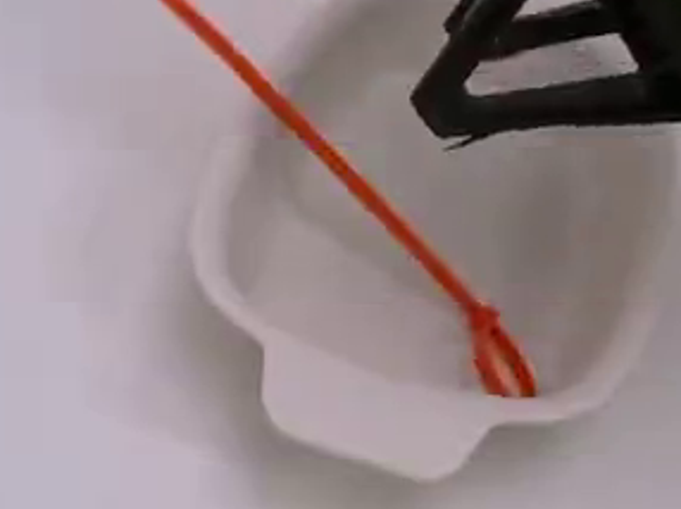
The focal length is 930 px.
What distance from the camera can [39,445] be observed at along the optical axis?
0.281 m

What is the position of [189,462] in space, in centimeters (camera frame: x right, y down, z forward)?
(-4.2, 6.0, 28.2)

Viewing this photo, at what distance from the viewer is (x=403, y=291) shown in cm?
32.8

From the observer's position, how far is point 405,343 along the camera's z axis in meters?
0.313

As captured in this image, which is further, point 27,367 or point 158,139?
point 158,139

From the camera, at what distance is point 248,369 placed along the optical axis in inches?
11.95

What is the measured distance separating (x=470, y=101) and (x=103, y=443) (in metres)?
0.143

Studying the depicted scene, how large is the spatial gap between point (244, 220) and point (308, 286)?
0.102 feet

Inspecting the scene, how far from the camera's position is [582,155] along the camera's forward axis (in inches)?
15.00

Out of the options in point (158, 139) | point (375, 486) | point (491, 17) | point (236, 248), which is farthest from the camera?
point (158, 139)

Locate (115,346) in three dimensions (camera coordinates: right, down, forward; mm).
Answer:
(-67, 28, 304)

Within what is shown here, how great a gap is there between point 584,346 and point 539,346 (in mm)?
16

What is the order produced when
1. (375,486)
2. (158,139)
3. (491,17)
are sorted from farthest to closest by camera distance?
(158,139) → (375,486) → (491,17)

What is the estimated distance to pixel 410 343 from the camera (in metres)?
0.314

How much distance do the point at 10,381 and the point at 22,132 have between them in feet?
0.339

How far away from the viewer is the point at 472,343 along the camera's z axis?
0.316 m

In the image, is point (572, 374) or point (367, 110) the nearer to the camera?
point (572, 374)

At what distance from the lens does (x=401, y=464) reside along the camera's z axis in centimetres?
24.1

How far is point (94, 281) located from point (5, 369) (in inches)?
1.53

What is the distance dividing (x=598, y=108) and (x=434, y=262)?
0.109m

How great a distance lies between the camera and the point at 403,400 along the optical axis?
0.253 m

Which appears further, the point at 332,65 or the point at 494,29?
the point at 332,65

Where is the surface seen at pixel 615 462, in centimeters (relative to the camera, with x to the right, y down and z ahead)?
(8.9, 6.8, 29.5)
